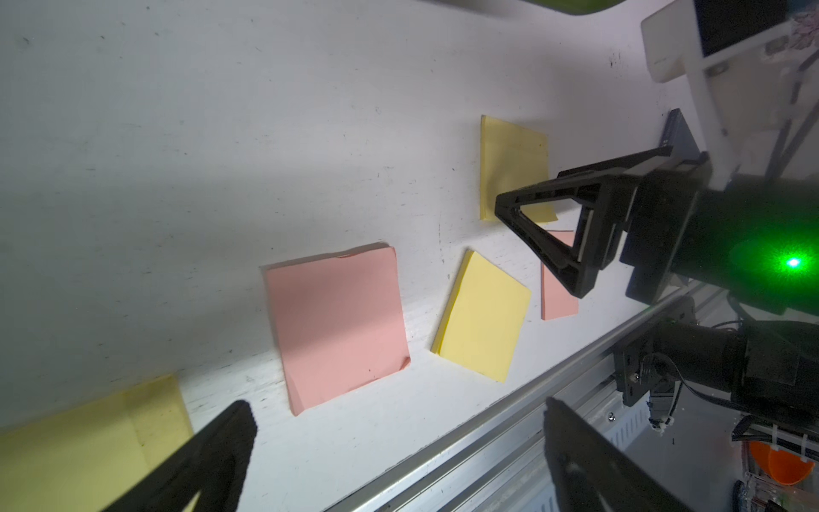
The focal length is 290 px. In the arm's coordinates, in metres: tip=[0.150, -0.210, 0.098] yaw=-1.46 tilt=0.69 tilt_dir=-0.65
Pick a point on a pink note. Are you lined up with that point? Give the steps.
Pink note: at (338, 325)
Spot straight below the gripper: (334, 345)
Error right in the picture: about 0.002 m
Error up in the picture: about 0.011 m
Picture right, in the arm's axes = (cos(yaw), sin(yaw)) = (cos(-1.46), sin(-1.46)) = (0.111, -0.994)
Picture up, in the arm's axes = (-sin(yaw), cos(yaw)) = (0.994, 0.111)
Move = error right * picture right + error up * picture up = 0.002 * (0.111, -0.994) + 0.011 * (0.994, 0.111) = (0.011, -0.001) m
Goal = tip + move = (0.150, -0.210) + (0.011, -0.001) = (0.161, -0.211) m
Distance to move = sqrt(0.011^2 + (-0.001)^2) = 0.011 m
Lined up (within 0.02 m)? 0.011 < 0.02, so yes
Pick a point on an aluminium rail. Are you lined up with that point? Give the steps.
Aluminium rail: at (509, 422)
Spot straight below the gripper: (334, 345)
Error right in the picture: about 0.152 m
Error up in the picture: about -0.085 m
Picture right, in the arm's axes = (cos(yaw), sin(yaw)) = (cos(-1.46), sin(-1.46)) = (0.111, -0.994)
Picture up, in the arm's axes = (-sin(yaw), cos(yaw)) = (0.994, 0.111)
Move = error right * picture right + error up * picture up = 0.152 * (0.111, -0.994) + (-0.085) * (0.994, 0.111) = (-0.068, -0.161) m
Goal = tip + move = (0.150, -0.210) + (-0.068, -0.161) = (0.082, -0.371) m
Distance to move = sqrt((-0.068)^2 + (-0.161)^2) = 0.175 m
Lined up (within 0.02 m)? 0.175 >= 0.02, so no
